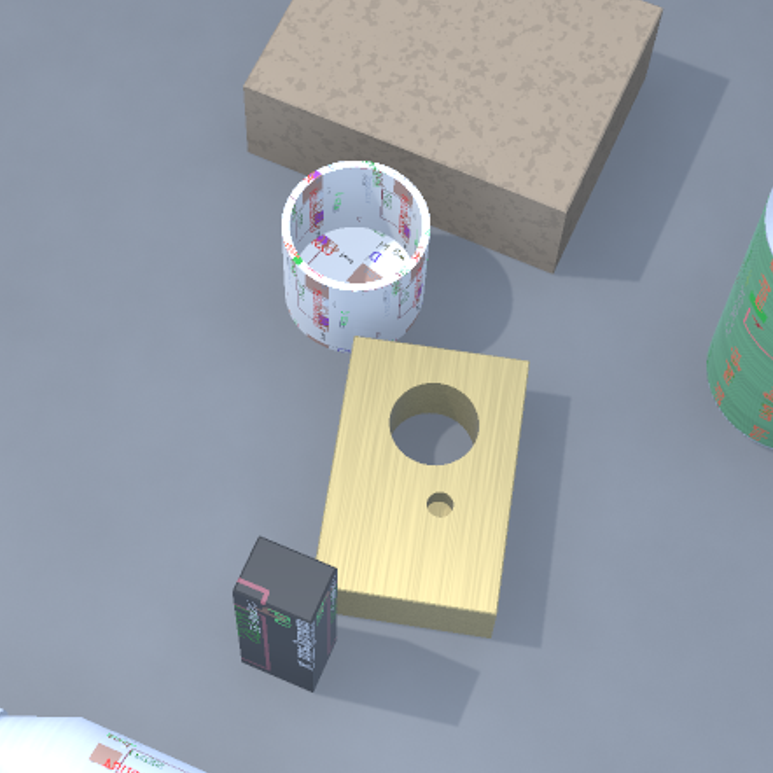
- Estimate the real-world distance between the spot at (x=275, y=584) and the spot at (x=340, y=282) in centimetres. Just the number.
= 13
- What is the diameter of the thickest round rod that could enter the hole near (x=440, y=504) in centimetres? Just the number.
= 1
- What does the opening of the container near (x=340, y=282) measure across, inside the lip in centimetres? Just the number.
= 5
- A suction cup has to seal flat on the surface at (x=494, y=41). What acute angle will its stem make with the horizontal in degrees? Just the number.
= 90
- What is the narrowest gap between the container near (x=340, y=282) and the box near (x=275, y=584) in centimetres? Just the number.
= 11
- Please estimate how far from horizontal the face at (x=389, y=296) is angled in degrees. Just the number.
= 90
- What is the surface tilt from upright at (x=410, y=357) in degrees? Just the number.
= 90
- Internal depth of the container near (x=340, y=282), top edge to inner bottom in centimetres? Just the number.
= 5
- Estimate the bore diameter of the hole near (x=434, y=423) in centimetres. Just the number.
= 3
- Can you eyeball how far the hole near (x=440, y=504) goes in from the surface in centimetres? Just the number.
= 1
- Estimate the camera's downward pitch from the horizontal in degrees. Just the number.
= 66
